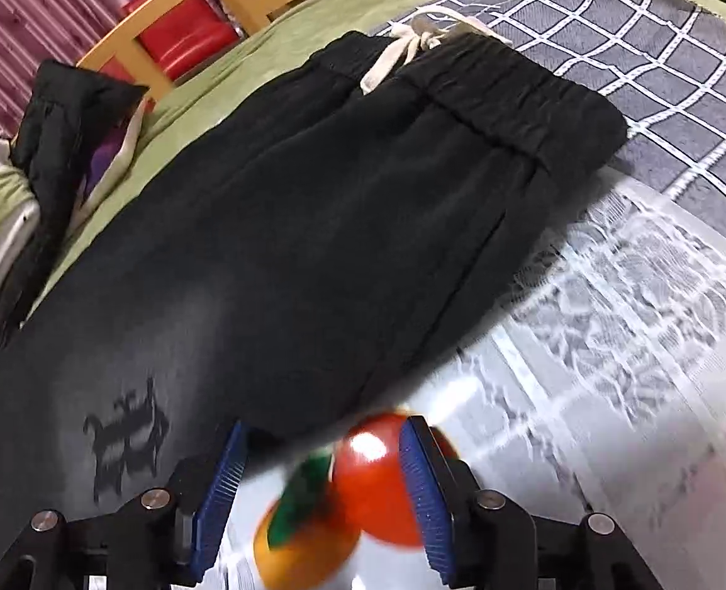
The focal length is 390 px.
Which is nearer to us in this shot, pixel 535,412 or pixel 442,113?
Pixel 535,412
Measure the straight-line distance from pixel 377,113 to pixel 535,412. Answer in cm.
15.1 centimetres
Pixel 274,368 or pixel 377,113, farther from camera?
Pixel 377,113
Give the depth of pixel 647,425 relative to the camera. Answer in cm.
8.5 centimetres
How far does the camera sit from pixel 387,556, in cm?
9.8 centimetres
